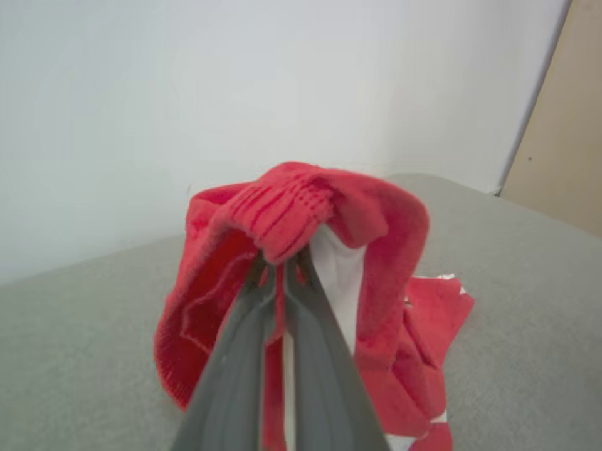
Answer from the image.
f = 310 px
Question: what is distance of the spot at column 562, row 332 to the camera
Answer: I'd say 285 millimetres.

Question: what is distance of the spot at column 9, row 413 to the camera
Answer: I'd say 167 millimetres.

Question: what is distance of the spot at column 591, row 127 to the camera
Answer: I'd say 897 millimetres.

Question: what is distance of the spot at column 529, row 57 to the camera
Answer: I'd say 950 millimetres.

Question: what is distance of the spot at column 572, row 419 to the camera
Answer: I'd say 214 millimetres.

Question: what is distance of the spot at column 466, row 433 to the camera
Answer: I'd say 196 millimetres.

